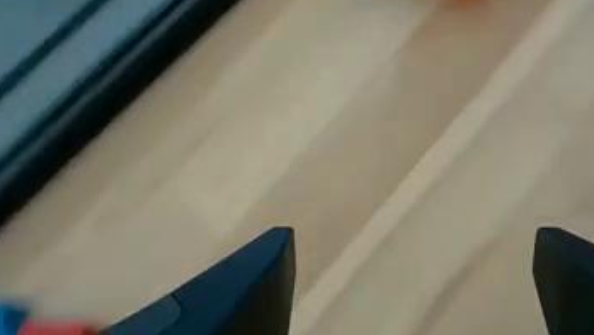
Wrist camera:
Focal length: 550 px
Of the two, the surface at (434, 182) and the surface at (92, 121), which is closest to the camera? Use a full sentence. -> Weighing the surface at (434, 182) against the surface at (92, 121) for camera distance, the nearer is the surface at (434, 182).
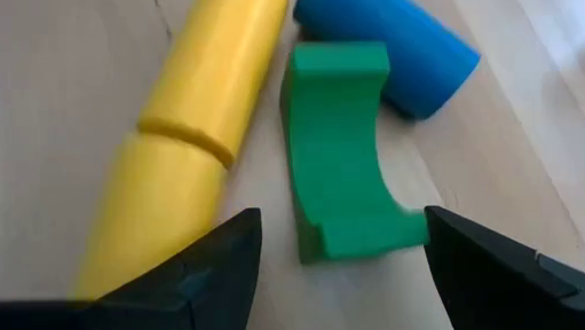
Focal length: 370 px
Of the two, the surface at (173, 32) and the surface at (139, 150), which is closest to the camera? Use a full sentence. -> Weighing the surface at (173, 32) against the surface at (139, 150) for camera distance, the nearer is the surface at (139, 150).
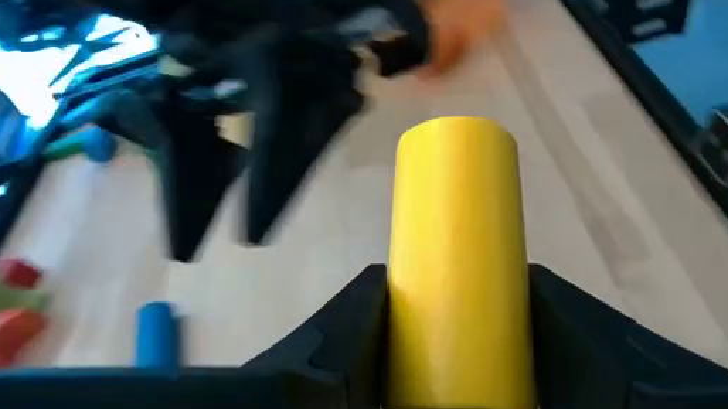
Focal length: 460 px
Of the two, the surface at (340, 183) and the surface at (293, 336), which is closest to the camera? Use a full sentence. -> Weighing the surface at (340, 183) against the surface at (293, 336) for camera distance, the nearer is the surface at (293, 336).
